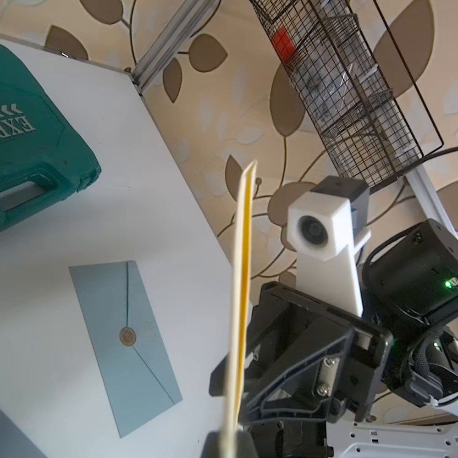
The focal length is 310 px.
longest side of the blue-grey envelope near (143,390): 22cm.
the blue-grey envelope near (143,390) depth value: 43cm.
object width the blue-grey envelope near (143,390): 10cm.
